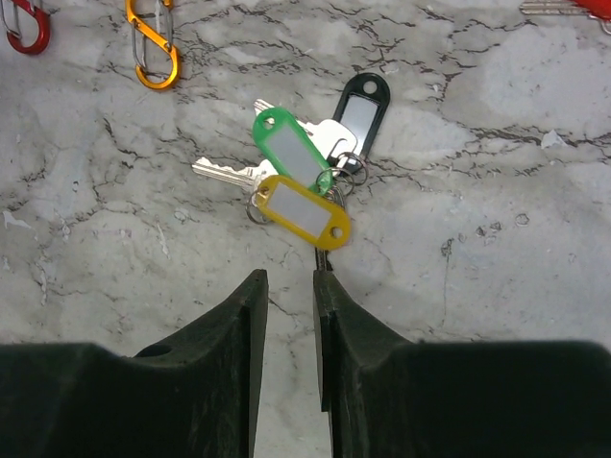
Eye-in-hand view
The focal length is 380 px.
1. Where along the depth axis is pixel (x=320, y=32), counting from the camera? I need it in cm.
Depth: 17.5 centimeters.
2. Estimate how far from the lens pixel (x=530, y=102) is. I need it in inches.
The depth is 6.6 inches.
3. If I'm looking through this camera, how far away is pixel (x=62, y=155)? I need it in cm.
19.8 centimeters or so.
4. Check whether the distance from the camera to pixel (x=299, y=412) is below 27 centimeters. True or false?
true
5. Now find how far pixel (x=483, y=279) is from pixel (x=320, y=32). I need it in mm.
Roughly 139 millimeters in a straight line.
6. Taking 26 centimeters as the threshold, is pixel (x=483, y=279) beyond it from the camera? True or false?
false
